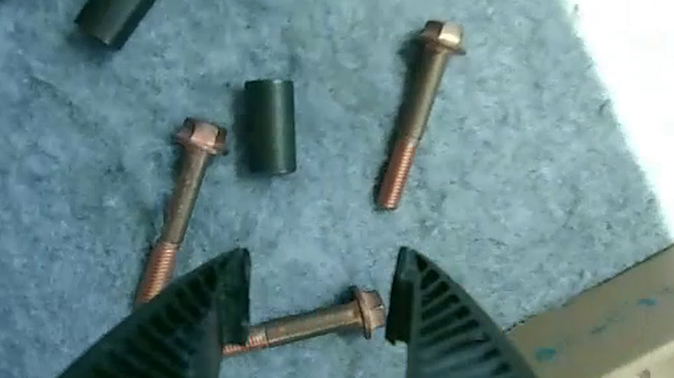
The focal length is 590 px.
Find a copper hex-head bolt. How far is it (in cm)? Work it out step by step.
Location: (441, 38)
Edge pixels: (403, 189), (447, 23)
Span in pixels = √((447 - 403)² + (189 - 23)²) = 172 px
Real span ≈ 6.4 cm
Distance = focal length × real span / span in pixels = 590 × 6.4 / 172 = 22.0 cm
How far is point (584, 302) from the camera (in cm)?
24.0
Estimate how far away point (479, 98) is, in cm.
23.7
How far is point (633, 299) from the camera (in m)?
0.229
